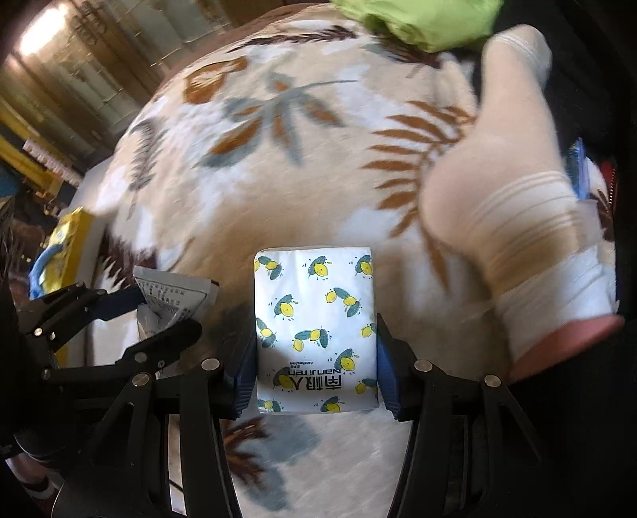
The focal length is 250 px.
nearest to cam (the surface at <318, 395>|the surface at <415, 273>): surface at <318, 395>
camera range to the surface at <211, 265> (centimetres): 17
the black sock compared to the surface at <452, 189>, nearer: black sock not visible
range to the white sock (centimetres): 9
